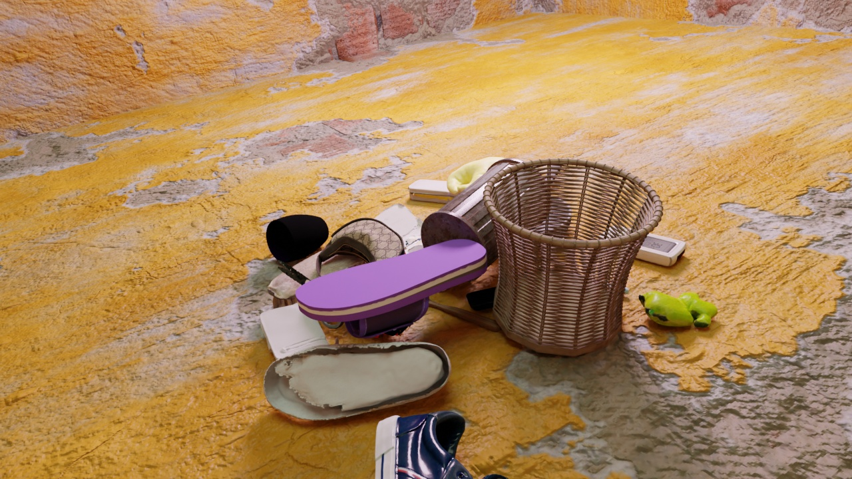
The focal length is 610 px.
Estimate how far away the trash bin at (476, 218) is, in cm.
99.0
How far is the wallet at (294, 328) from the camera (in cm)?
92.1
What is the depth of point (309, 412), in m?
0.756
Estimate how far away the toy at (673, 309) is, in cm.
86.4
